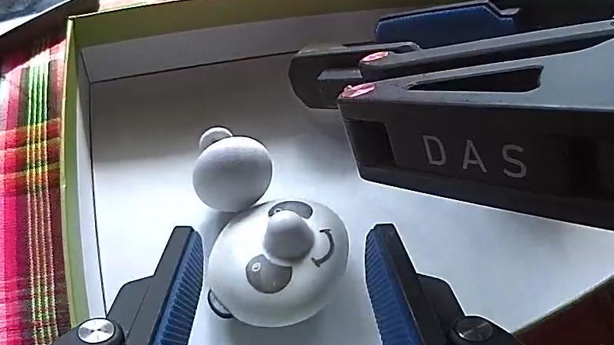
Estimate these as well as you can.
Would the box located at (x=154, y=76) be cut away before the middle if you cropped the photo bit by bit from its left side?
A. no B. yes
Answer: B
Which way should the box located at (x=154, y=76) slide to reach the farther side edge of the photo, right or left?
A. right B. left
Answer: A
